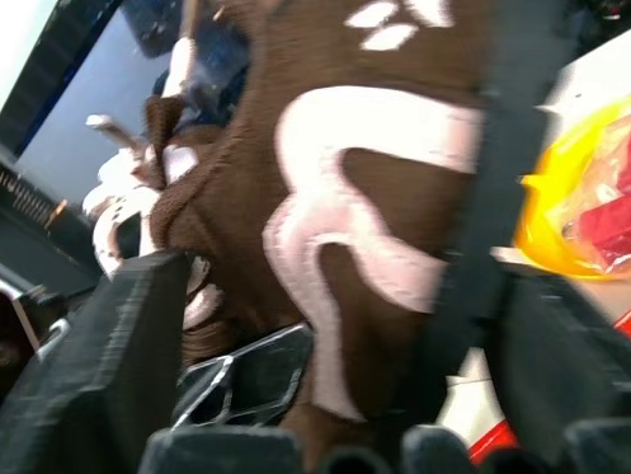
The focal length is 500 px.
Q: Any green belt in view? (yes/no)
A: no
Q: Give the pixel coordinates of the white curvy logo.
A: (337, 231)
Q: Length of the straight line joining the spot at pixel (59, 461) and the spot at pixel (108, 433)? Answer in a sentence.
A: I'd say 0.7 centimetres.
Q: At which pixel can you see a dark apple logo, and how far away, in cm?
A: I can't see the dark apple logo here.
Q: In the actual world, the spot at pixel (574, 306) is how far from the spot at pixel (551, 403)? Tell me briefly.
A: Straight line: 1.5 centimetres.
